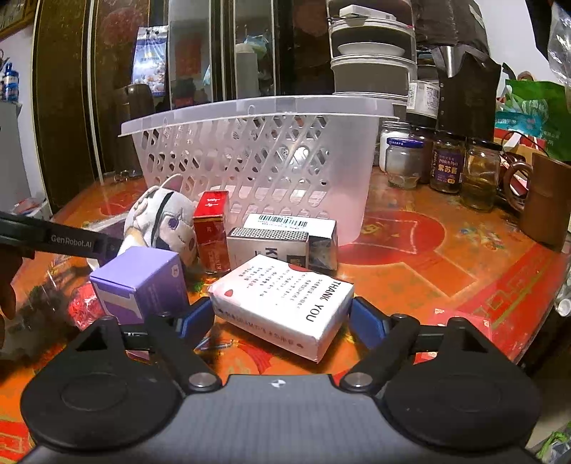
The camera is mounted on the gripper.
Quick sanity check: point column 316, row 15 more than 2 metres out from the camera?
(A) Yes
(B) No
B
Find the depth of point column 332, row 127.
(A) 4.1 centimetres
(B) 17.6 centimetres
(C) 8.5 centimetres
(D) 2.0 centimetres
B
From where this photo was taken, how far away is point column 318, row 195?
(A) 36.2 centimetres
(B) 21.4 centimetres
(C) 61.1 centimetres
B
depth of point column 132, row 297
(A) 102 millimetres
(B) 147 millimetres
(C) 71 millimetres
A
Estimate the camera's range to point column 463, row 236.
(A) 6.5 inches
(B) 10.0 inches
B
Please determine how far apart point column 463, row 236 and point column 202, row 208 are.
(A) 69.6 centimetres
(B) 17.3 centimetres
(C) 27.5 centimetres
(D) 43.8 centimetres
C
